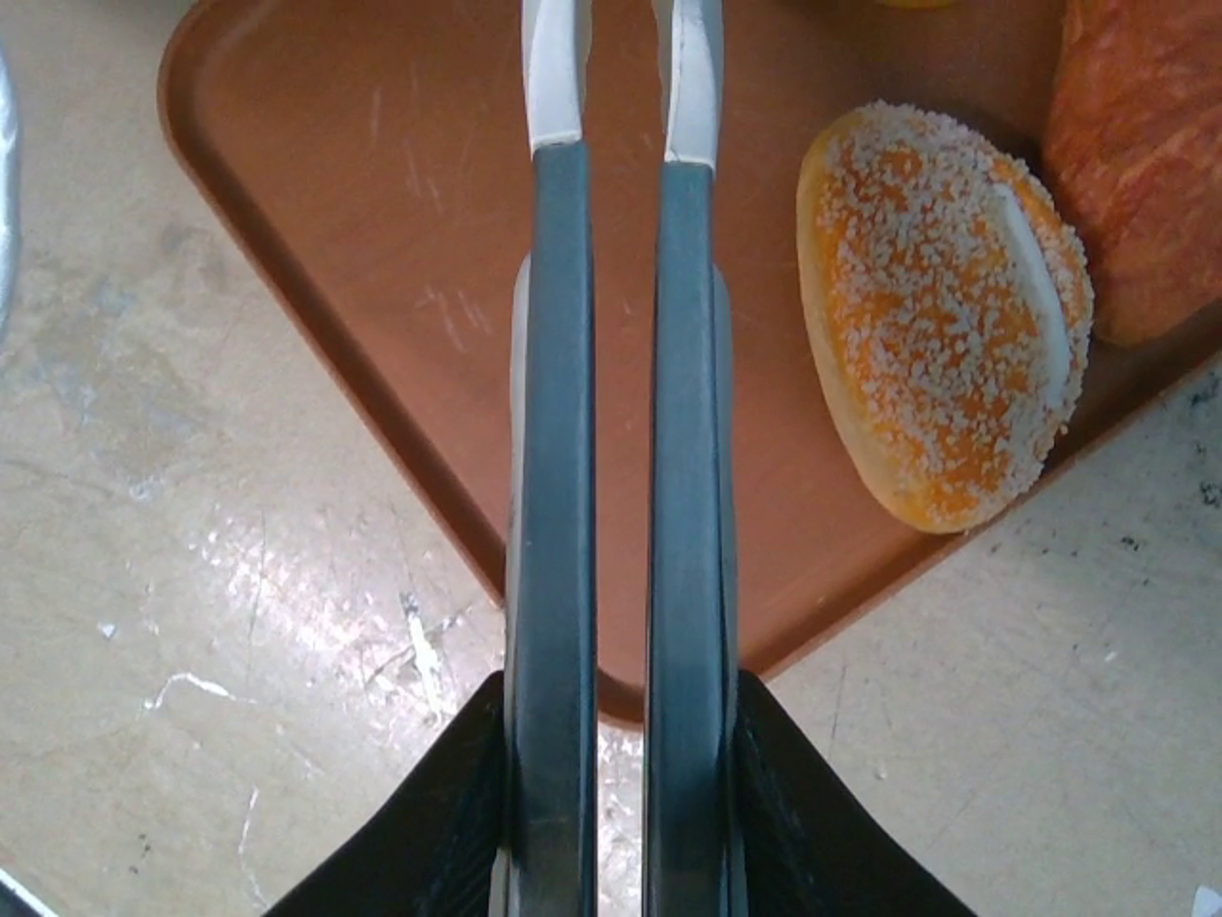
[request] The orange-brown loaf would fall on which page of a book spread, left or right, if the image is printed mirrored?
[reply] Left.
[request] Pulling the sugar-speckled bun to centre it in the picture: is the leading edge its left or right side?
[reply] Left.
[request] If you stood in front of the camera looking at it, would the orange-brown loaf be on your left?
[reply] Yes.
[request] Calling sorted(objects, key=lambda o: o.y) on pixel coordinates with y pointing down, which is last, the sugar-speckled bun or the orange-brown loaf?
[reply] The sugar-speckled bun.
[request] Once the picture is rotated 180 degrees, which would have the smaller top-origin y pixel value, the sugar-speckled bun or the orange-brown loaf?
[reply] The sugar-speckled bun.
